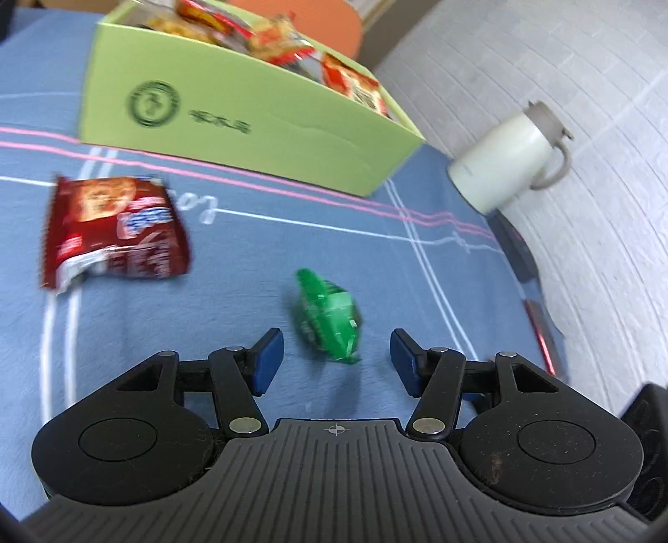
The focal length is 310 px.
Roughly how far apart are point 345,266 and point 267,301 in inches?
3.24

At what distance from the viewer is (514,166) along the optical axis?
0.51 m

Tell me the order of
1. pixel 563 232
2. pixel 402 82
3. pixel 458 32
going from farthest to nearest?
pixel 402 82 → pixel 458 32 → pixel 563 232

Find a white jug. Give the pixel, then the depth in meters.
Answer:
(501, 163), 0.517 meters

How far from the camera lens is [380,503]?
3.9 centimetres

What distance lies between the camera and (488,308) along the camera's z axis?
14.91 inches

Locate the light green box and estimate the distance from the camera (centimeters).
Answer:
[251,125], 20.4 centimeters

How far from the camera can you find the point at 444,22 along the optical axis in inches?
30.68

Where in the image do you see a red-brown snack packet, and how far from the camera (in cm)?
(113, 230), 11.9 cm

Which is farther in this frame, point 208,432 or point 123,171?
point 123,171

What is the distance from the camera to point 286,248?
22.1 cm

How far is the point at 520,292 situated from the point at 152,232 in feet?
1.86

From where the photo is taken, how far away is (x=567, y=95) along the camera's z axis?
1.631 feet

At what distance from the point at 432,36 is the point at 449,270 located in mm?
919

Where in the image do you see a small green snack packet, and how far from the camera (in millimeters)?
[328, 318], 146 millimeters

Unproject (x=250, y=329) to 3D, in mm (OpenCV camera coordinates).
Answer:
(-52, 38, 170)

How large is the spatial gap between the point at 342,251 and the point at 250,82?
150 mm

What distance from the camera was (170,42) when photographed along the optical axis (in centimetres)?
12.5

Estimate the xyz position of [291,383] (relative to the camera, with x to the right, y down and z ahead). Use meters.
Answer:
(-0.028, 0.068, 0.166)

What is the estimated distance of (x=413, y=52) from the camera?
2.909 feet

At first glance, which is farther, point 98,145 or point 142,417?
point 98,145
